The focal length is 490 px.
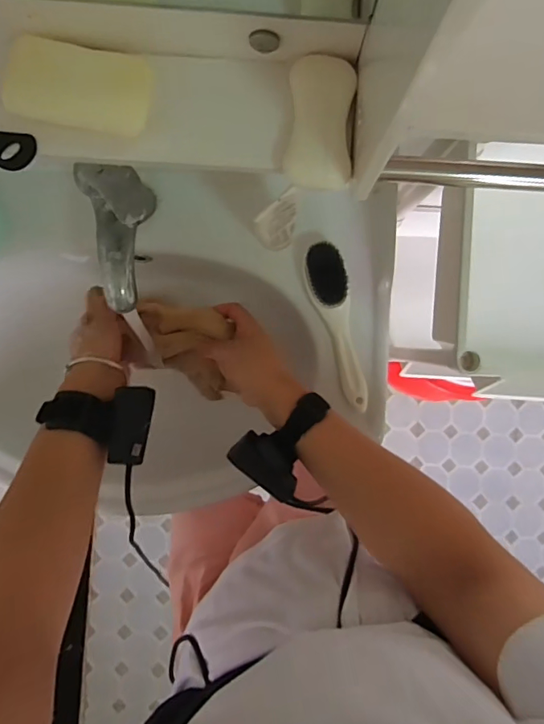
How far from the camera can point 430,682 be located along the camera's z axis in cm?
28.7

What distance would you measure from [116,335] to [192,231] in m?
0.16

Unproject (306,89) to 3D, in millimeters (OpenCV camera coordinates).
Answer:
(24, -189, 316)

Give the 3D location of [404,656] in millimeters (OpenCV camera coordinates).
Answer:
(82, 177, 314)

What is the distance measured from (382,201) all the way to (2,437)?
533 mm

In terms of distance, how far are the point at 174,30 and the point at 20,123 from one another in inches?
4.88

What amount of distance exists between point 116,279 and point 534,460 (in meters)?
1.34

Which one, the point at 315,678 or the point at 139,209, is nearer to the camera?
the point at 315,678

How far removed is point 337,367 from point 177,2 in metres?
0.38

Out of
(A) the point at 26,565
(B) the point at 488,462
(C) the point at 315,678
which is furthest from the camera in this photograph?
(B) the point at 488,462

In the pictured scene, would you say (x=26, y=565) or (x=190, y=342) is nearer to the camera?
(x=26, y=565)

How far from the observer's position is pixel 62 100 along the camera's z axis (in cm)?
32.1

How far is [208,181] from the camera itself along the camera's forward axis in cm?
54.2

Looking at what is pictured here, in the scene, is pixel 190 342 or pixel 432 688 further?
pixel 190 342

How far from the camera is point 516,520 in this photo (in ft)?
4.49

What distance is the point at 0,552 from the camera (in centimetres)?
38.8

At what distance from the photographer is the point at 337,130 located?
0.31 meters

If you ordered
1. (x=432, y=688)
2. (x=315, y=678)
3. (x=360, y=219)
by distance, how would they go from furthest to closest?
(x=360, y=219) → (x=315, y=678) → (x=432, y=688)

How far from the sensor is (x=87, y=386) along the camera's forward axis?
1.551 ft

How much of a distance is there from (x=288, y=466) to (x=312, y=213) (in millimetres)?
290

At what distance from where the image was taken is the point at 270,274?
57.2 cm

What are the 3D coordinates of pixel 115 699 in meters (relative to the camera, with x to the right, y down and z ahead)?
(-0.401, 0.861, 1.382)

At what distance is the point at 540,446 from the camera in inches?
54.70
